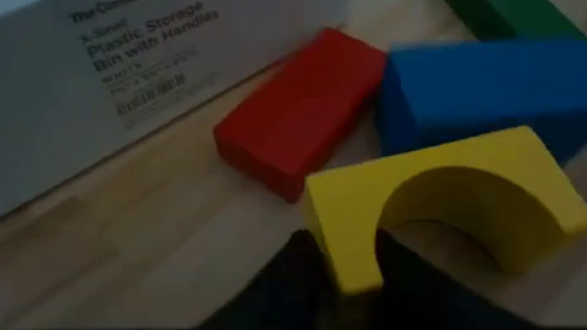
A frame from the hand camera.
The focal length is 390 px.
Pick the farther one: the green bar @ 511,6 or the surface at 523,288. The green bar @ 511,6
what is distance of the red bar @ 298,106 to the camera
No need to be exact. 12 cm
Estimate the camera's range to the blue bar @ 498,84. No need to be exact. 11 cm
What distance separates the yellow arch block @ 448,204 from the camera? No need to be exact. 11 cm
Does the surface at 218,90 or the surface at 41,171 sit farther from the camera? The surface at 218,90
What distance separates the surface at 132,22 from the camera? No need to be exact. 10 cm
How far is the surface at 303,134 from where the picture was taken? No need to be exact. 12 cm
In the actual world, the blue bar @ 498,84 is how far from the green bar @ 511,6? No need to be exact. 6 cm
